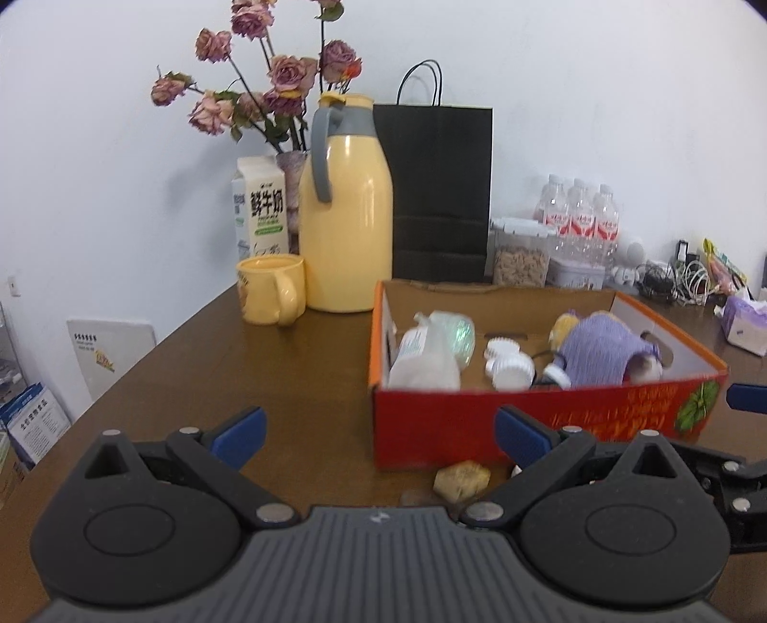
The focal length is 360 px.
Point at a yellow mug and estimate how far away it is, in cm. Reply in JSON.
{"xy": [271, 295], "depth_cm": 44.8}
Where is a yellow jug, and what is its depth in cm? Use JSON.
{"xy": [345, 225], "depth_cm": 46.7}
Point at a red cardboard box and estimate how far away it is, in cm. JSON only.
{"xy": [449, 425], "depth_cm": 21.4}
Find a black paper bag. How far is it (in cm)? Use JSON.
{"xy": [439, 192], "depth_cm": 58.1}
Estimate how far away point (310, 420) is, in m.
0.288
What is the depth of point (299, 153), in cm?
54.7
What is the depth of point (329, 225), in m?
0.465
